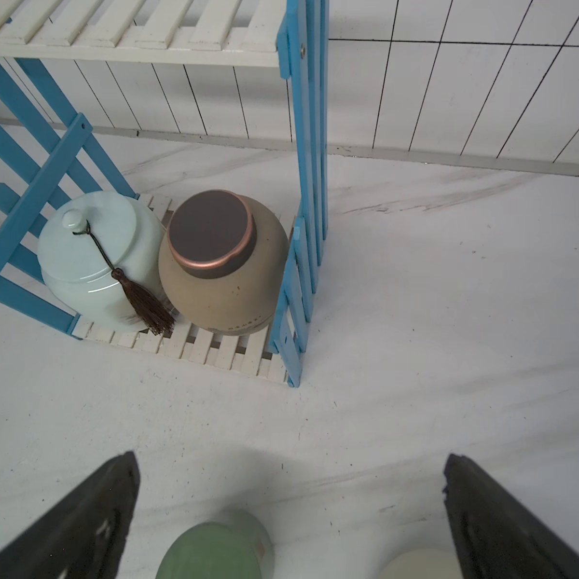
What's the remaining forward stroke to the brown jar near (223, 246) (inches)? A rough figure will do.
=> 7 inches
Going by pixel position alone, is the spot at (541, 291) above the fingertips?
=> yes
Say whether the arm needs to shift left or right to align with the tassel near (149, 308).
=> left
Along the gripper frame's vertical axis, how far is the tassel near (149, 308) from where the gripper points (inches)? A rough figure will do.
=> 3 inches down
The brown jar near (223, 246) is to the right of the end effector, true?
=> no
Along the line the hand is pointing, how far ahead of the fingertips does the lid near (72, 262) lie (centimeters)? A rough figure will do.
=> 21 centimeters
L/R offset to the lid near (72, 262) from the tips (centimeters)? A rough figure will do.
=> 20 centimeters to the left
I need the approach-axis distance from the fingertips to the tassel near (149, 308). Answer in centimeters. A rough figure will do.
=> 22 centimeters
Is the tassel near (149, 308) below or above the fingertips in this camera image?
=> above
